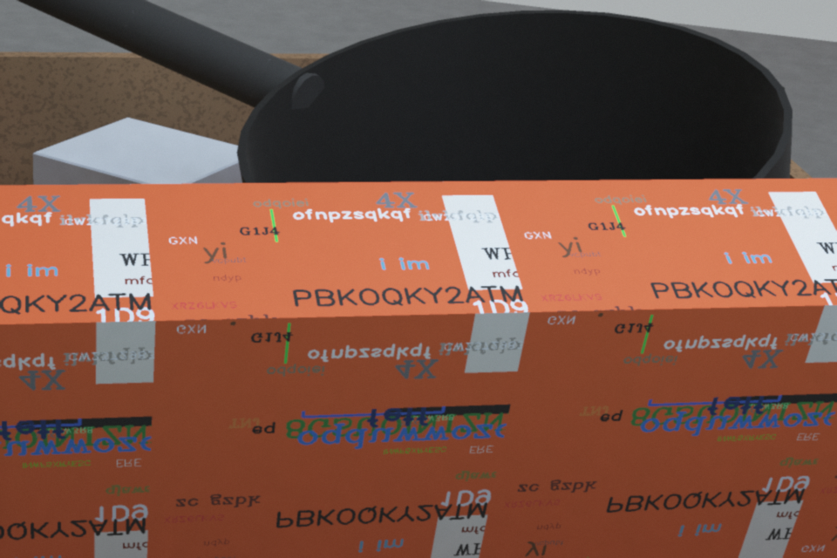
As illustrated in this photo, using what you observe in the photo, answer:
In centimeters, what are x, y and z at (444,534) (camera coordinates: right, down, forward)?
(0.8, 7.6, 54.7)

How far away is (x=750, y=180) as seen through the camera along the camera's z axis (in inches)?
21.73

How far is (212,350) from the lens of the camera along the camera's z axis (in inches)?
19.04

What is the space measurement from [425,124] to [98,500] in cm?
30.0

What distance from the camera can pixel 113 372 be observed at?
0.483 m

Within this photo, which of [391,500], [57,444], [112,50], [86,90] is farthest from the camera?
[112,50]

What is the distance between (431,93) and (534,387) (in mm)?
275

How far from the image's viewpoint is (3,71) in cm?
93.1

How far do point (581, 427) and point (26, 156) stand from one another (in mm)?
501

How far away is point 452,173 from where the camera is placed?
78.5 centimetres

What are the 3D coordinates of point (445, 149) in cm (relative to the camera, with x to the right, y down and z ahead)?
(1.1, -5.4, 77.9)

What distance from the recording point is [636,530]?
56.1 cm

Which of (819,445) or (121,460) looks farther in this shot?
(819,445)

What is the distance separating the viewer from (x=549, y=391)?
0.515 m

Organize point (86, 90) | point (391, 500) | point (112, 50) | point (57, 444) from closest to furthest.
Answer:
point (57, 444) < point (391, 500) < point (86, 90) < point (112, 50)

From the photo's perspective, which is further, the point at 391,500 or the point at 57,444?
the point at 391,500

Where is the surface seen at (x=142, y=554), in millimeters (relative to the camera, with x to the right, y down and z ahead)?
(-79, 79, 531)

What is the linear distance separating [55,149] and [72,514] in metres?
0.371

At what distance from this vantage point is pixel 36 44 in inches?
183.28

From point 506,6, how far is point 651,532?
4821 millimetres

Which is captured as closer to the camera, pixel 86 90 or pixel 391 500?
pixel 391 500

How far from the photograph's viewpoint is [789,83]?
4.751 m

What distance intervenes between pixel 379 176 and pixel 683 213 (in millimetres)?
253
